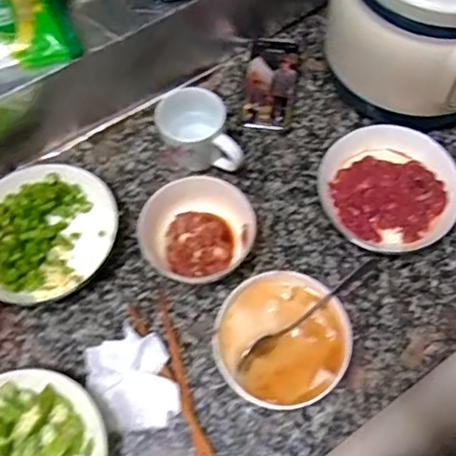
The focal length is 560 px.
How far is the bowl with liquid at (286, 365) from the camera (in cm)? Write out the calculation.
Endpoints: (211, 343), (352, 343)
Real size ≈ 15.2 cm
Size in the image = 352 − 211 = 141 px
Depth = focal length × real size / size in the image = 560 × 15.2 / 141 = 60.4 cm
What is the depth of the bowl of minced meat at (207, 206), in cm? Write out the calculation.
Endpoints: (136, 229), (257, 229)
Real size ≈ 14.1 cm
Size in the image = 257 − 136 = 121 px
Depth = focal length × real size / size in the image = 560 × 14.1 / 121 = 65.3 cm
